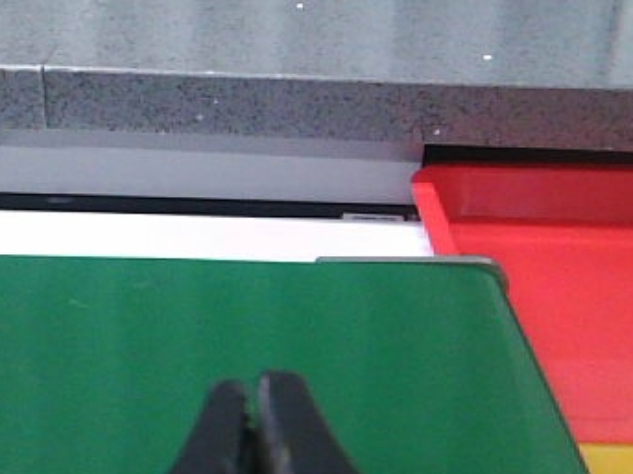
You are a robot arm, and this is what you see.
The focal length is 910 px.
(1) So how far away from us is the point at (144, 268) in this picture? Give it in mm.
Solution: 367 mm.
(2) What's the z-distance of the point at (183, 50) from the camera? Give it in mm.
Solution: 544 mm.
(3) In this photo, does the point at (298, 436) lie less than 50 mm from the point the shot was taken from?
Solution: No.
(4) How far away does the point at (617, 113) sit from the point where this was shot? Give it in mm.
Solution: 526 mm.
(5) what depth is the point at (554, 142) at
Give it in mm.
Solution: 535 mm.
(6) Tell me if the point at (342, 163) is beyond 730 mm from the camera.
Solution: No.
(7) Give the depth of the point at (502, 48) relative to the camera. Give it in mm.
Solution: 579 mm.
